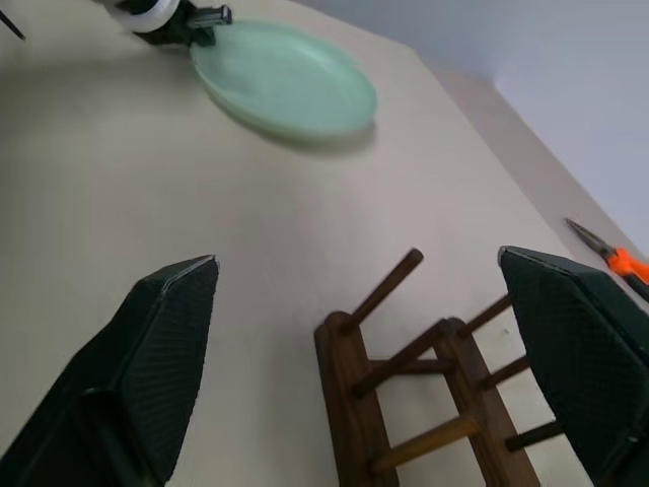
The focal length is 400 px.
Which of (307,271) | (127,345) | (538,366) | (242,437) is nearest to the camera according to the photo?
(127,345)

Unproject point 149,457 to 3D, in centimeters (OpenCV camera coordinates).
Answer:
(-2.8, 3.5, 6.4)

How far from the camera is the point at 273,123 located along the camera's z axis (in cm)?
36.3

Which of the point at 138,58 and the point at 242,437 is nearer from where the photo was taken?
the point at 242,437

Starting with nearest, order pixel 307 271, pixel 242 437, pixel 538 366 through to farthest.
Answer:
pixel 538 366
pixel 242 437
pixel 307 271

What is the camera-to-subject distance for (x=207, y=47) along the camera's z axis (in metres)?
0.392

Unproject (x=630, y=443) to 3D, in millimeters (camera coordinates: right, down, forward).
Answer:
(47, 30, 60)

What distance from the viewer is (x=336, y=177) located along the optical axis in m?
0.366

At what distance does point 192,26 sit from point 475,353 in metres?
0.364

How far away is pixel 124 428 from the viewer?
0.060 meters

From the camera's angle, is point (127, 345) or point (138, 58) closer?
point (127, 345)

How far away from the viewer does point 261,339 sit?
237 mm

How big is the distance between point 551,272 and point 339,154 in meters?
0.326

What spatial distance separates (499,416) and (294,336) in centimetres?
13.9

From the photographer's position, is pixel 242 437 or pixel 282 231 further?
pixel 282 231

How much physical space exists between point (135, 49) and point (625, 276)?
60.3cm

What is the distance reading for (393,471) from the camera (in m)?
0.201

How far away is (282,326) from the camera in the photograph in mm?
249

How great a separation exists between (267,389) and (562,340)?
0.574 feet

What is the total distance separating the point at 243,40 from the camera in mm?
448

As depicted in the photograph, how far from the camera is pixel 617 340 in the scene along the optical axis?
0.202ft

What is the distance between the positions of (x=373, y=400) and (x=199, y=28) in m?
0.354

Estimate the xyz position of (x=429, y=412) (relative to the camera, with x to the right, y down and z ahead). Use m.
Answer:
(0.069, 0.107, 0.252)
